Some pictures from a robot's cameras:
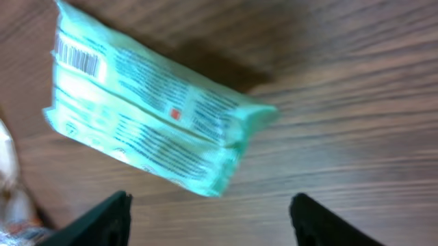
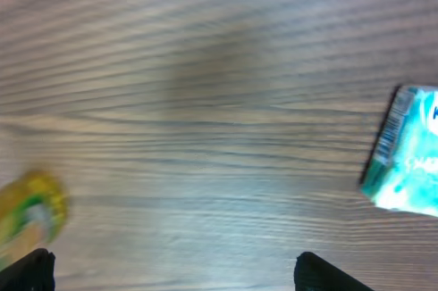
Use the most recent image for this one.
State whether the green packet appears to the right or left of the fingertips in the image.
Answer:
Right
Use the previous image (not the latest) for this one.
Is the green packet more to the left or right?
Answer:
Left
